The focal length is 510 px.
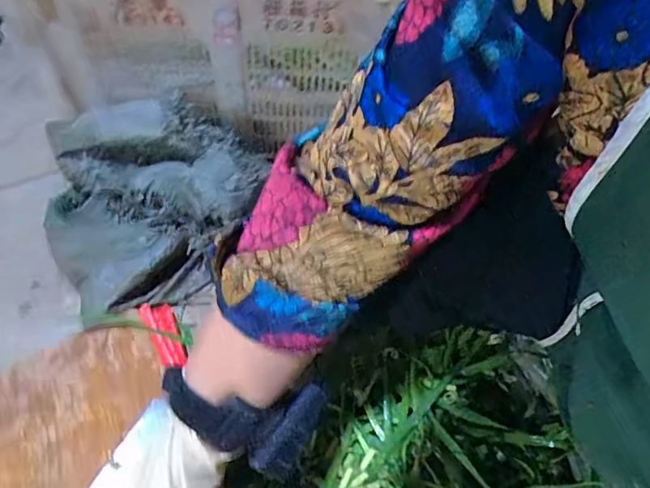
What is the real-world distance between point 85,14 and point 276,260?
636mm

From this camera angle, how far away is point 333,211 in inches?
10.62

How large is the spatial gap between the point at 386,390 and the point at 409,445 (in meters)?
0.06

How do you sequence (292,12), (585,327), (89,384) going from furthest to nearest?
(292,12)
(89,384)
(585,327)

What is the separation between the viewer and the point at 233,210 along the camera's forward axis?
30.70 inches

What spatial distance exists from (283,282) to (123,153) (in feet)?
2.05

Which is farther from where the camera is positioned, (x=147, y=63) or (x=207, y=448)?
(x=147, y=63)

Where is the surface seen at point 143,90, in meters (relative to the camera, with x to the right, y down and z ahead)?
(-0.322, -0.273, 0.906)

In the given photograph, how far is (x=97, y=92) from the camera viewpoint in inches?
36.29

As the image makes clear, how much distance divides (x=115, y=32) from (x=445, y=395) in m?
0.70

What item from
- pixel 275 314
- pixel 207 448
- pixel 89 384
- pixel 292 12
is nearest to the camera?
pixel 275 314

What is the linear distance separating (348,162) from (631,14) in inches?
5.25

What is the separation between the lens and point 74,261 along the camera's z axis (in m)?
0.76

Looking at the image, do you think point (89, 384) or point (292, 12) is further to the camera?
point (292, 12)

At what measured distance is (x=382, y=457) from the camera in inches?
19.51

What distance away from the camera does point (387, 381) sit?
528mm

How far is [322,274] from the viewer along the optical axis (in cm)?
28.4

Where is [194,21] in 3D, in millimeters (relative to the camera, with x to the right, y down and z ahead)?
(-198, -337, 773)

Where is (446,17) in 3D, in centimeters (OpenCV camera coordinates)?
(5.1, -9.6, 21.5)

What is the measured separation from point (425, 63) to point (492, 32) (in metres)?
0.03

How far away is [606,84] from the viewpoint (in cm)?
20.1

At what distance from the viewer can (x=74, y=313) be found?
79.4 cm
